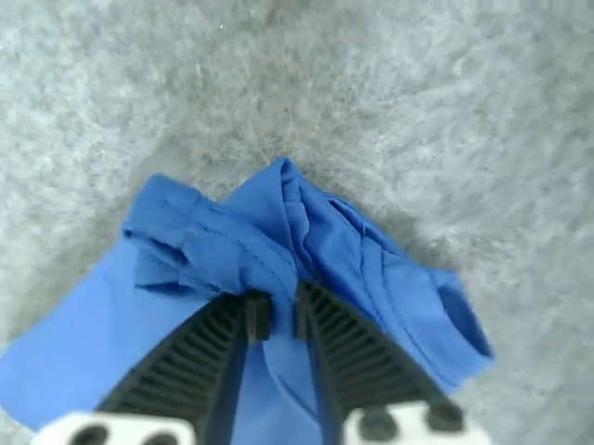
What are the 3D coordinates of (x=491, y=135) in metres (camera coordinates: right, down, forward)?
(0.076, -0.034, 0.162)

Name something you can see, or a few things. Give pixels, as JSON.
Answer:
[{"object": "blue shirt", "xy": [233, 251]}]

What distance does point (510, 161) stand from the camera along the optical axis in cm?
16.4

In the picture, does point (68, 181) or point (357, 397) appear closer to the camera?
point (357, 397)

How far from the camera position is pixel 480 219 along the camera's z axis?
0.171 meters

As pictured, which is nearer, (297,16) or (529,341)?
(297,16)

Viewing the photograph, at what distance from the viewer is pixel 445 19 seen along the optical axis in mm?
152

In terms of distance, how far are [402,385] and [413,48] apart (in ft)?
0.398

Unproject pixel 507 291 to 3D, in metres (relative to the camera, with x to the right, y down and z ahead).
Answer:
(0.090, 0.029, 0.178)

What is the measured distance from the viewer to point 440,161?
0.542ft

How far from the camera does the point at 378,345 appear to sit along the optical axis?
0.323 ft

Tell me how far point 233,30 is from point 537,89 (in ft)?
0.380

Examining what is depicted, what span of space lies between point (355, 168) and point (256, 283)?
66mm

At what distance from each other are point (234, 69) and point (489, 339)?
0.513 feet

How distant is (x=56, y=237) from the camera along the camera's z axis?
18.2cm

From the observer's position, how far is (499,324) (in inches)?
7.18

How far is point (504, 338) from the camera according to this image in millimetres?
184

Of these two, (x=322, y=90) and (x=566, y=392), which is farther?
(x=566, y=392)
